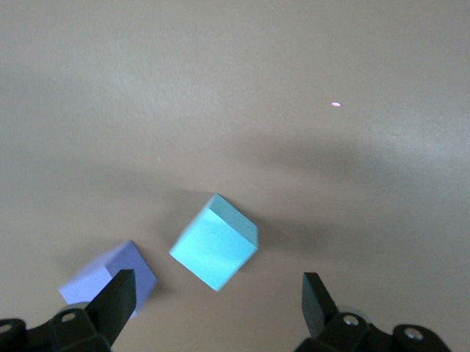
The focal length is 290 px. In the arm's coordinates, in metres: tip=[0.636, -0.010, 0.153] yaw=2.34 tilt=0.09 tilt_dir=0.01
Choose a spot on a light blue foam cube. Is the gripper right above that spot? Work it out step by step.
Light blue foam cube: at (219, 240)
Spot straight below the gripper: (233, 228)
Offset right in the image ≈ -0.013 m
Offset up in the image ≈ -0.011 m
Image right, in the arm's axes = (cos(yaw), sin(yaw)) = (cos(2.34), sin(2.34)) = (-0.696, 0.718)
Image up, in the arm's axes = (-sin(yaw), cos(yaw)) = (-0.718, -0.696)
Move = offset right * image right + offset up * image up = -0.013 * (-0.696, 0.718) + (-0.011) * (-0.718, -0.696) = (0.017, -0.002) m
New position = tip + move = (0.636, -0.010) + (0.017, -0.002) = (0.653, -0.012) m
Length of the move = sqrt(0.017^2 + (-0.002)^2) = 0.017 m
Lined up (within 0.02 m)? 0.017 < 0.02, so yes
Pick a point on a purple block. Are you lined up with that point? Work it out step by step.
Purple block: at (89, 281)
Spot straight below the gripper: (233, 228)
Offset right in the image ≈ -0.145 m
Offset up in the image ≈ -0.055 m
Image right, in the arm's axes = (cos(yaw), sin(yaw)) = (cos(2.34), sin(2.34)) = (-0.696, 0.718)
Image up, in the arm's axes = (-sin(yaw), cos(yaw)) = (-0.718, -0.696)
Move = offset right * image right + offset up * image up = -0.145 * (-0.696, 0.718) + (-0.055) * (-0.718, -0.696) = (0.140, -0.066) m
New position = tip + move = (0.636, -0.010) + (0.140, -0.066) = (0.776, -0.076) m
Length of the move = sqrt(0.140^2 + (-0.066)^2) = 0.155 m
Lined up (within 0.02 m)? 0.155 >= 0.02, so no
